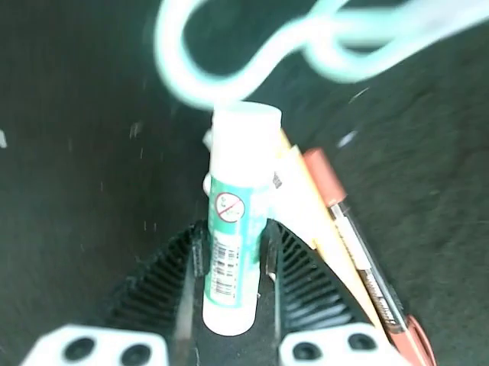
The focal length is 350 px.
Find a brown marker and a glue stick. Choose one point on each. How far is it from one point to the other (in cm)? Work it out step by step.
Brown marker: at (408, 337), depth ≈ 18.1 cm
Glue stick: at (241, 169), depth ≈ 11.7 cm
Difference in the image plane ≈ 12.2 cm
Depth difference = 18.1 - 11.7 = 6.4 cm
Total distance = sqrt(difference in the image plane^2 + depth difference^2) = sqrt(12.2^2 + 6.4^2) = 13.8 cm
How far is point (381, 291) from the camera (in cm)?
17.8
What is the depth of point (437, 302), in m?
0.192
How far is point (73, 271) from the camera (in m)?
0.174
